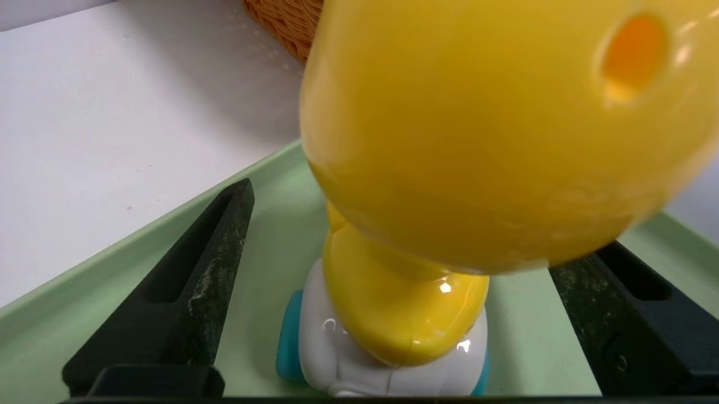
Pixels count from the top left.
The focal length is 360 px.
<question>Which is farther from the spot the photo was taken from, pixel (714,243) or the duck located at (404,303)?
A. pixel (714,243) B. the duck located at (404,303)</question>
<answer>A.</answer>
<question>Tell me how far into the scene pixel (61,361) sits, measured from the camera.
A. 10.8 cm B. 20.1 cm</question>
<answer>A.</answer>
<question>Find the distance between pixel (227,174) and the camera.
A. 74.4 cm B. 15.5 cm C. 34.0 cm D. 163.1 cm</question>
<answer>B.</answer>
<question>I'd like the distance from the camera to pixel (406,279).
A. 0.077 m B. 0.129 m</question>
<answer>A.</answer>
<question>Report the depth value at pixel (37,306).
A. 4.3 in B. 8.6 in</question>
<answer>A.</answer>
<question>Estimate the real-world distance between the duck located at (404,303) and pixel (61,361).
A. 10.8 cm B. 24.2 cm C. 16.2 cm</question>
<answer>A.</answer>
